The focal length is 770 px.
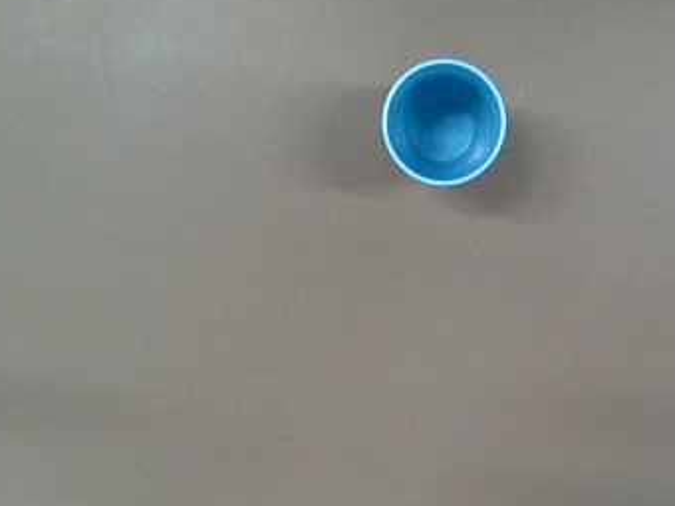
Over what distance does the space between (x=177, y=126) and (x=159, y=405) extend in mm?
229

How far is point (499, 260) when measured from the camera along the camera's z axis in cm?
60.5

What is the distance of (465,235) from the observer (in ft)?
1.987

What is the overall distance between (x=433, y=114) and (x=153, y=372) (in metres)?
0.309

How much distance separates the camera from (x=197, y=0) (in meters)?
0.610

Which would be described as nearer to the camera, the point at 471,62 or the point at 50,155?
the point at 471,62

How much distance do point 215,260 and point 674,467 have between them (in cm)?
41.6

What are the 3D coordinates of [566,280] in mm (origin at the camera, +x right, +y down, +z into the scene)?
(183, 22, 599)

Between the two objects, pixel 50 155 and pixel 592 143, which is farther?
pixel 50 155

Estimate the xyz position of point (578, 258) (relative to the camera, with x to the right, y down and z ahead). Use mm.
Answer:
(192, 4, 597)

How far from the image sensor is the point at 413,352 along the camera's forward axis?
0.621 metres

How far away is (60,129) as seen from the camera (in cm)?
63.4

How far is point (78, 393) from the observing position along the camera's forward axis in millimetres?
660

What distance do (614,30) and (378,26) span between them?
0.178 metres

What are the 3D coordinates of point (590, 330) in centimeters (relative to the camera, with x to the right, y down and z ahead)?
(20.5, 6.2, 60.2)

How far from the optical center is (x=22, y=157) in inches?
25.21

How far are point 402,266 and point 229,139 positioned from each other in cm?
16.6

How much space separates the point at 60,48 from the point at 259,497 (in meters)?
0.391

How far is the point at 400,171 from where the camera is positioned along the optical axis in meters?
0.606

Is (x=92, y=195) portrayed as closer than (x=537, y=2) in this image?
No

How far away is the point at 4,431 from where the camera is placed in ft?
2.203
